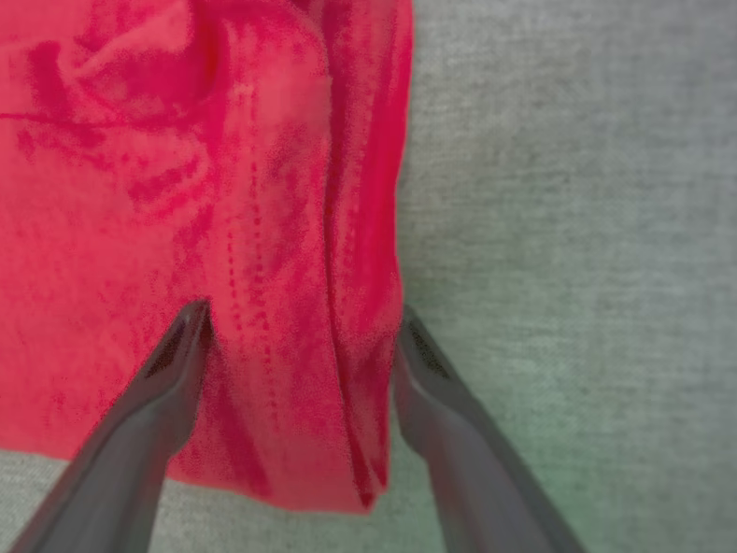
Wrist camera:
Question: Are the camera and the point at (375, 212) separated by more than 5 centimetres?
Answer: Yes.

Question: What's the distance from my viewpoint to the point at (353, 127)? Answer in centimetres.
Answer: 9.2 centimetres.

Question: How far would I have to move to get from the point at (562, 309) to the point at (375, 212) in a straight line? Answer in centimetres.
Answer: 4.1 centimetres.

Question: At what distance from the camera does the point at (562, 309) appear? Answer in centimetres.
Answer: 9.6 centimetres.

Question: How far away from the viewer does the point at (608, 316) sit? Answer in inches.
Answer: 3.8 inches.

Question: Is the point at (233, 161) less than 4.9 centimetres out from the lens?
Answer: No.

